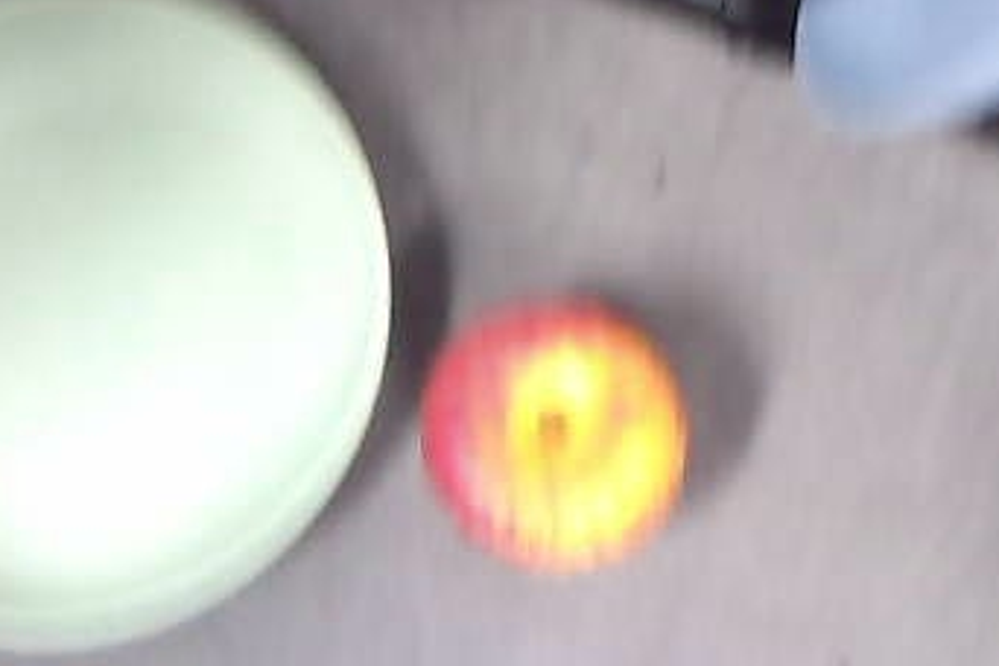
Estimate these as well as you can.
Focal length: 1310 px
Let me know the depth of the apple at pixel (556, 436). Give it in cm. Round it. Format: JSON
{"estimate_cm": 34}
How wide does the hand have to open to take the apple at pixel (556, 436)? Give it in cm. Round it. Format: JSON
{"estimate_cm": 7}
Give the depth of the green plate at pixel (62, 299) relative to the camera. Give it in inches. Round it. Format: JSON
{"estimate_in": 16}
